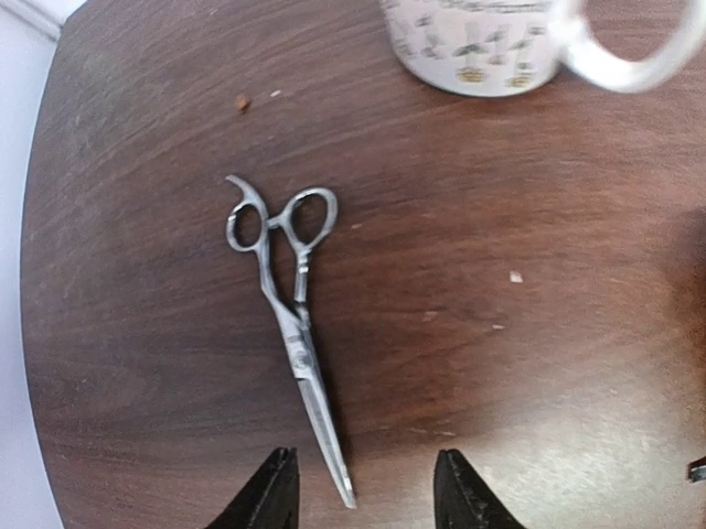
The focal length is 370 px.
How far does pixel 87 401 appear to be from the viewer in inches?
7.60

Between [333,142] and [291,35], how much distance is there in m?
0.08

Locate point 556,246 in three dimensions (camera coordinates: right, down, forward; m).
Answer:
(0.081, -0.012, 0.141)

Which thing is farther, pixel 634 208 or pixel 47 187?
pixel 47 187

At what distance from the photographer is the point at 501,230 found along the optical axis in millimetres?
147

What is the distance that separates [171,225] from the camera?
0.19m

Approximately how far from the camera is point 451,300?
14.9 centimetres

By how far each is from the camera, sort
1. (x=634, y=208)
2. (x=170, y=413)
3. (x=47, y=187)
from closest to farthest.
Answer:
(x=634, y=208), (x=170, y=413), (x=47, y=187)

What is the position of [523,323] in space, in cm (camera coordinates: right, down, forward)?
(6.6, 2.0, 14.1)

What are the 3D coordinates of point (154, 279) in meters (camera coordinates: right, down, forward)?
(-0.116, 0.002, 0.186)

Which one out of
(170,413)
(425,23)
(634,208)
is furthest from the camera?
(170,413)

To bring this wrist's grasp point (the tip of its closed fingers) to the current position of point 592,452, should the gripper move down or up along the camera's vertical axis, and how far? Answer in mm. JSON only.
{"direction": "down", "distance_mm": 24}

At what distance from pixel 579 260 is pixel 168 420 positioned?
0.22 meters

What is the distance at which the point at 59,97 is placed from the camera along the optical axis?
0.25 meters

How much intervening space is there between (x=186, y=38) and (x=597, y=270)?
289mm

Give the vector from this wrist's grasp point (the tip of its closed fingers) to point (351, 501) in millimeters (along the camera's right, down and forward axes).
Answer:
(-6, 50, 54)

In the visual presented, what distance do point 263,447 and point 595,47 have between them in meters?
0.23

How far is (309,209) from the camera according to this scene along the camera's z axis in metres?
0.17

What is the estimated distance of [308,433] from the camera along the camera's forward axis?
15.7cm

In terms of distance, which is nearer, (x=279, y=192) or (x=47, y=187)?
(x=279, y=192)

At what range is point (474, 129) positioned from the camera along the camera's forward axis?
154 mm

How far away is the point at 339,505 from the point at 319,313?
0.09m

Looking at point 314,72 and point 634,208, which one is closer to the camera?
point 634,208

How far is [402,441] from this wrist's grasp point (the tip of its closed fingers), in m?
0.06

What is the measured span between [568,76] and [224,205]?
0.19 m

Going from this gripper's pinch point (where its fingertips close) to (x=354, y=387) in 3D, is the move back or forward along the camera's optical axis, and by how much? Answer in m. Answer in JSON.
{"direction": "forward", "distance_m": 0.061}

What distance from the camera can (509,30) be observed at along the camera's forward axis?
10.2cm
